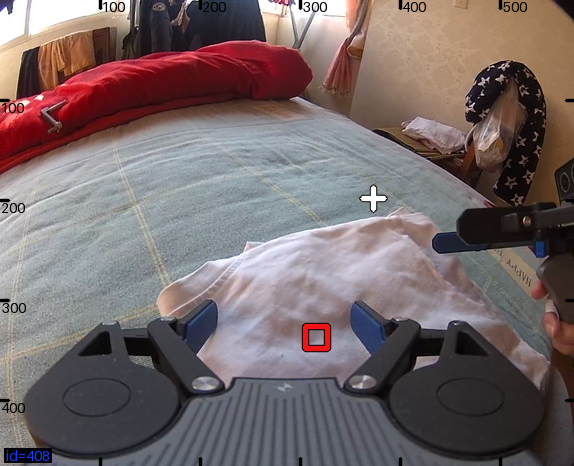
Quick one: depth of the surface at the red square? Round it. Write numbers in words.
Fourteen centimetres

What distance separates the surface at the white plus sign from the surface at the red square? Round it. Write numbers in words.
Twenty-five centimetres

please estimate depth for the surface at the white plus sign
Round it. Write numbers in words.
Thirty-four centimetres

